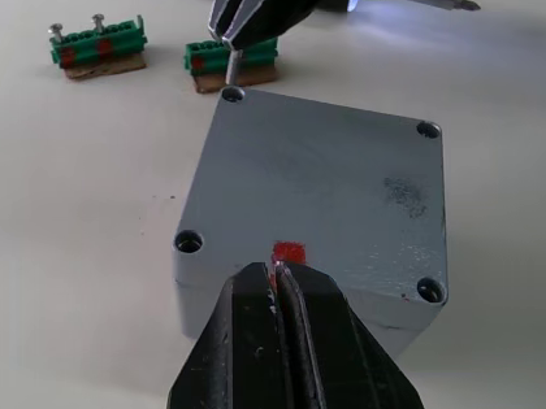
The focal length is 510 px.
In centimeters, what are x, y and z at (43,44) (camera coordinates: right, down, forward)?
(-12.5, -8.7, 27.4)

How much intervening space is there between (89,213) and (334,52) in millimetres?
165

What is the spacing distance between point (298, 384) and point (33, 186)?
18.7cm

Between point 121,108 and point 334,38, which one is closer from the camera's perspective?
point 121,108

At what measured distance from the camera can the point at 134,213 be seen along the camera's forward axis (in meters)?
0.212

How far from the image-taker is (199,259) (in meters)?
0.138

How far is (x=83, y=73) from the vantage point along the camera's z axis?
258 mm

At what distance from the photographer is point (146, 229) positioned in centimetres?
20.8

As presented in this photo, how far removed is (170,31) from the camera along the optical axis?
0.290 metres

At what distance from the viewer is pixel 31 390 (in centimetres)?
16.2

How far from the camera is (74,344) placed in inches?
6.83

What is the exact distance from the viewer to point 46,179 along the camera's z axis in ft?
0.716

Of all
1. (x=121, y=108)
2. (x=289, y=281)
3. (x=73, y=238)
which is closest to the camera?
(x=289, y=281)

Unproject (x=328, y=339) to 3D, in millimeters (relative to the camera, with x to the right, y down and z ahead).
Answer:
(7, 18, 68)

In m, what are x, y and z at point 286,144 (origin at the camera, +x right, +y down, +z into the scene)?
(0.004, -0.019, 0.167)

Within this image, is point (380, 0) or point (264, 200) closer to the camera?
point (264, 200)

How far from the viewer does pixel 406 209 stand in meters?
0.156

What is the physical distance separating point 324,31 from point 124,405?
0.233 meters

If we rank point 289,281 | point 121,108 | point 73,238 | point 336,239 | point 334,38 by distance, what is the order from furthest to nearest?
point 334,38, point 121,108, point 73,238, point 336,239, point 289,281

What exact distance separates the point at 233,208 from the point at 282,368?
0.087 meters

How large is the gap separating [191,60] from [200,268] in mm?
150

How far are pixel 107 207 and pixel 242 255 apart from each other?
97mm

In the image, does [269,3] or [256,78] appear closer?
[269,3]
